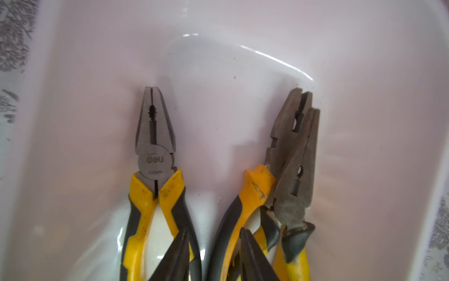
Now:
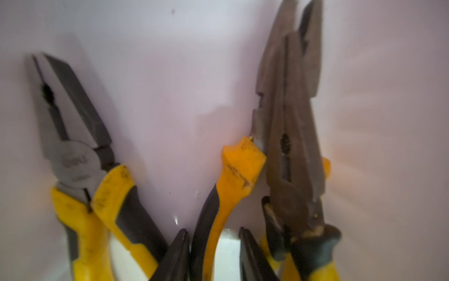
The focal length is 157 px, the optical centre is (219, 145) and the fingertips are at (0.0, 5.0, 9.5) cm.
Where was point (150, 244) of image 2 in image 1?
[186, 232]
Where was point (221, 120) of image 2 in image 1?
[247, 150]
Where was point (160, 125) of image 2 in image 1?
[207, 145]
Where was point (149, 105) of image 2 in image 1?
[203, 130]
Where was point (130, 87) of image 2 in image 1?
[194, 115]
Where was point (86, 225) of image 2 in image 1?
[148, 208]
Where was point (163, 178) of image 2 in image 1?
[199, 182]
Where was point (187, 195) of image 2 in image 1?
[212, 199]
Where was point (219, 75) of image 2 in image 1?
[251, 121]
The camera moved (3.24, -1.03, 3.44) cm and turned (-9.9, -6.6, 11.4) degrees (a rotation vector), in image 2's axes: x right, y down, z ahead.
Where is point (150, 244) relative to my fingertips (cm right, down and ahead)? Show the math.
Same point in image 1: (186, 232)
Lens distortion: small
With the camera's turn undone = (186, 232) rotated by (9.9, 6.6, -11.4) degrees = (220, 201)
Parallax in x = 220 - 150 = 70 px
Pixels from centre = 220 - 219 = 1 px
Depth = (focal length * move right - pixels from centre * move ahead) / parallax = (157 * 3.24 - 1 * 3.44) / 70 = (508.68 - 3.44) / 70 = 505.24 / 70 = 7.2 cm
Right of the camera ~ -3.1 cm
Down from the camera ~ 4.2 cm
Offset = (right, down, depth) - fingertips = (-3.1, 4.2, 7.2) - (0.0, 5.0, 9.5) = (-3.1, -0.8, -2.3) cm
If I closed now, would that point be between the fingertips? maybe
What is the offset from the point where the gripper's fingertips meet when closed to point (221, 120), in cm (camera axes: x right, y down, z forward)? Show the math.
Same point in image 1: (247, 150)
Lens distortion: small
With the camera's turn undone = (247, 150) rotated by (9.9, 6.6, -11.4) degrees = (264, 115)
Parallax in x = 264 - 221 = 43 px
Pixels from centre = 264 - 219 = 45 px
Depth = (focal length * move right - pixels from centre * move ahead) / parallax = (157 * 3.24 - 45 * 3.44) / 43 = (508.68 - 154.8) / 43 = 353.88 / 43 = 8.2 cm
Right of the camera = (x - centre x) * depth / focal length = (221 - 219) * 8.2 / 157 = 0.1 cm
Down from the camera = (y - centre y) * depth / focal length = (120 - 145) * 8.2 / 157 = -1.3 cm
Offset = (right, down, depth) - fingertips = (0.1, -1.3, 8.2) - (0.0, 5.0, 9.5) = (0.1, -6.3, -1.3) cm
If I closed now, would that point be between the fingertips? no
